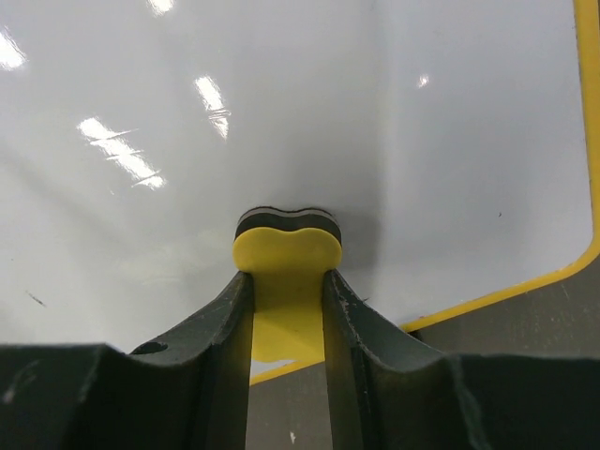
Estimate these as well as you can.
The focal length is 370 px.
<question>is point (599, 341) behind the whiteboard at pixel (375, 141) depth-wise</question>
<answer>Yes.</answer>
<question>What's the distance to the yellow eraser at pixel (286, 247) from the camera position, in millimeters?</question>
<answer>137 mm.</answer>
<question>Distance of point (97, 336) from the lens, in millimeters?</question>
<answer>191 mm.</answer>
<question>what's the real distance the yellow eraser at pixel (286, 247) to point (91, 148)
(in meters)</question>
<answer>0.084 m.</answer>
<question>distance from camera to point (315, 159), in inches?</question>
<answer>5.6 in.</answer>
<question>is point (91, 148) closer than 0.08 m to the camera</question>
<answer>No.</answer>
